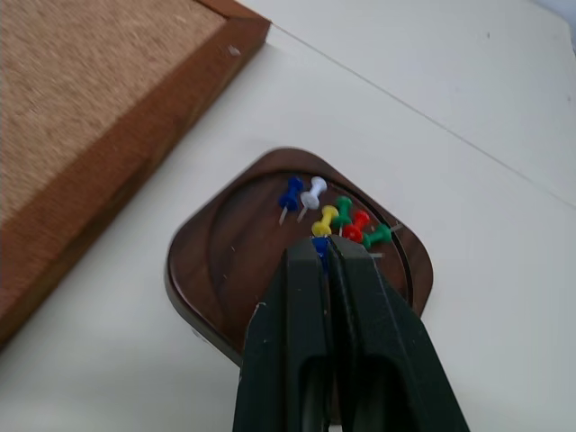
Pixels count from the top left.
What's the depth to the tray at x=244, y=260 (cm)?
13.1

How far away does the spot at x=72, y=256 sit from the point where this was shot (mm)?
111

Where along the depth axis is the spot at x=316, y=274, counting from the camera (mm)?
73

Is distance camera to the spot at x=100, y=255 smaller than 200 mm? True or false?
True.

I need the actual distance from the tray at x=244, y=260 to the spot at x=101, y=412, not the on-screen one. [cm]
6.2

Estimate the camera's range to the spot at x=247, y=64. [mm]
194

